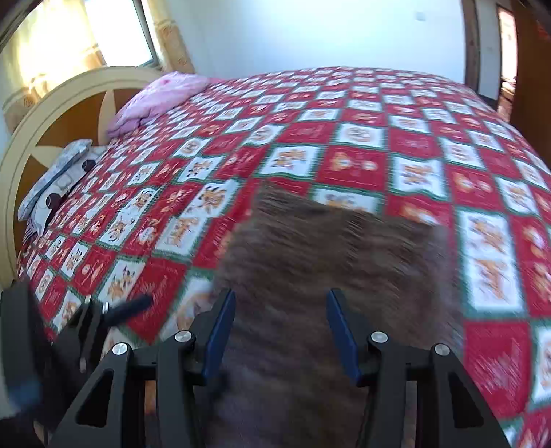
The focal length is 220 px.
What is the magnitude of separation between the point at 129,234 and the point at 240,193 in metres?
0.20

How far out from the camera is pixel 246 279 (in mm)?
192

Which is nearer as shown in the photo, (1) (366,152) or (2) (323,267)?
(2) (323,267)

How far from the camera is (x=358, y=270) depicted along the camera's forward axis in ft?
0.56

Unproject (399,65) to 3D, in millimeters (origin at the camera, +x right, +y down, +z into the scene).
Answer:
(1049, -1385, 1335)

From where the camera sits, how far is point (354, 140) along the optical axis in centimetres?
33.1

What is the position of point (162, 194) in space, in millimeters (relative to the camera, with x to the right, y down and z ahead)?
(-207, -56, 373)

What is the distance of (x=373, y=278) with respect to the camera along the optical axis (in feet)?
0.54

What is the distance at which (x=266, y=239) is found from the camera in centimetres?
21.8

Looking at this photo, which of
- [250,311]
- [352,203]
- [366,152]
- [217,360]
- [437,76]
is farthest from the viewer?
[437,76]

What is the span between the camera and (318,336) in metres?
0.15

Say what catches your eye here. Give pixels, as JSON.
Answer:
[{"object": "headboard", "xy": [40, 129]}]

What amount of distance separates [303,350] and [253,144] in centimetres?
35.9

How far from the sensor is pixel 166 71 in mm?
1273

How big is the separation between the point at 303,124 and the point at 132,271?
1.292 feet

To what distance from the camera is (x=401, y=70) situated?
78.5cm

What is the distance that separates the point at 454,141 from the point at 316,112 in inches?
11.84

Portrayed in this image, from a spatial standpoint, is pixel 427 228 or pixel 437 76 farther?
pixel 437 76
